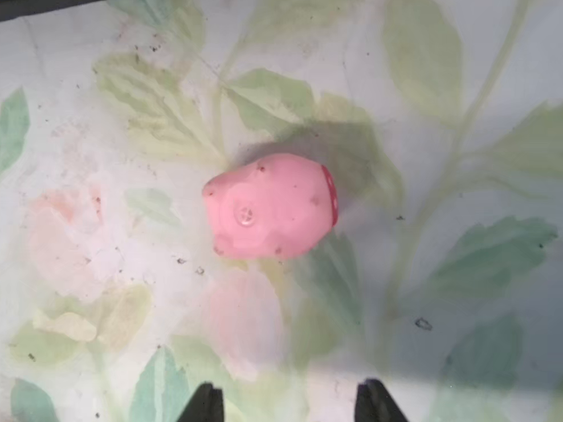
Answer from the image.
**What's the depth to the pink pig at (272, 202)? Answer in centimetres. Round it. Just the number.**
12

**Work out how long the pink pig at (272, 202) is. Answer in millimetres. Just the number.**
41

